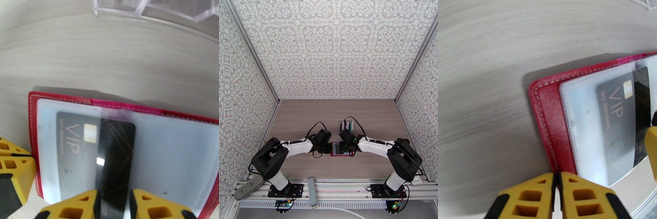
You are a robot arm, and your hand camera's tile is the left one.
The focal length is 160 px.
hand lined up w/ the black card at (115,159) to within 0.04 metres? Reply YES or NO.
YES
